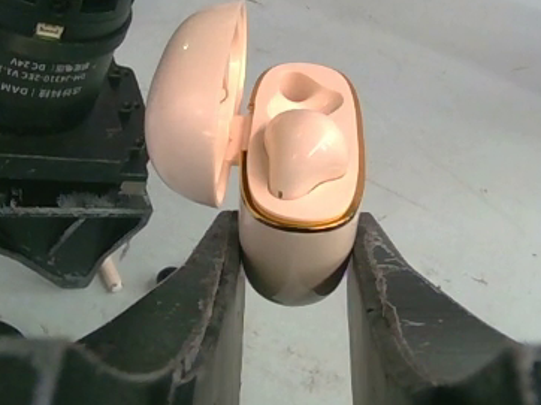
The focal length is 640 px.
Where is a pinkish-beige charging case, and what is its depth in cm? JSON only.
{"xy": [293, 142], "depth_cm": 10.9}
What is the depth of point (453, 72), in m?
0.425
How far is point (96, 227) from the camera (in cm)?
24.9
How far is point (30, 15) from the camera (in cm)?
17.5
